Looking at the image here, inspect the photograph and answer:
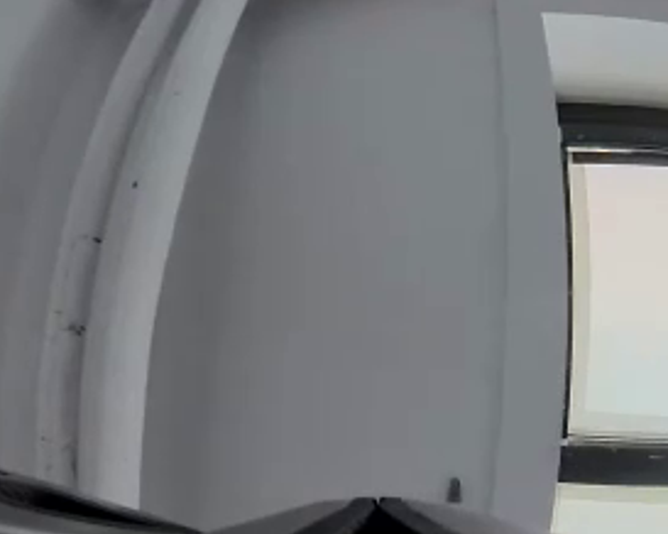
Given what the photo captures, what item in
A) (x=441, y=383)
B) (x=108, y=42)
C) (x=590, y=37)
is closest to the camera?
(x=441, y=383)

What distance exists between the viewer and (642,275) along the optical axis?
0.727 meters

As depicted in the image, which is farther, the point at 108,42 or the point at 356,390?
the point at 108,42

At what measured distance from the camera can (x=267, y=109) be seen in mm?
840

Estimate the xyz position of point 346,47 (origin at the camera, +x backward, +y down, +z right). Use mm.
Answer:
(-801, -500, 18)

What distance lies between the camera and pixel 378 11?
2.626ft

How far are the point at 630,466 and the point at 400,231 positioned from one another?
0.719m

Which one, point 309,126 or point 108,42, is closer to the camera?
point 309,126

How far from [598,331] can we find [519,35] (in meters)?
0.687

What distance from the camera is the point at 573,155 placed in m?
0.831

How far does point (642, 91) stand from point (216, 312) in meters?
1.117

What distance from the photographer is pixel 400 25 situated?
761 mm

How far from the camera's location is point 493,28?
668mm

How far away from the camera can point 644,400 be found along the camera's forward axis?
650mm

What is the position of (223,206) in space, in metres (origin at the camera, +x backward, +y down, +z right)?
(-0.808, -0.133, -0.240)

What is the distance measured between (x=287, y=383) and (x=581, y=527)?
76.8 centimetres

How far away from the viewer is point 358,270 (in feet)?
2.106

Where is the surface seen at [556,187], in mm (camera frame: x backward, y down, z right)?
(-538, -140, 357)

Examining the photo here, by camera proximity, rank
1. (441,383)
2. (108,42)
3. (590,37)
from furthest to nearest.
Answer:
(108,42) > (590,37) > (441,383)

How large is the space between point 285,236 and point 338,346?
243 millimetres

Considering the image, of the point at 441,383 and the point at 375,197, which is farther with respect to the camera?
the point at 375,197

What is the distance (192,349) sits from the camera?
0.743 m

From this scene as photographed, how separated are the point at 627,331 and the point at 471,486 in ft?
1.931
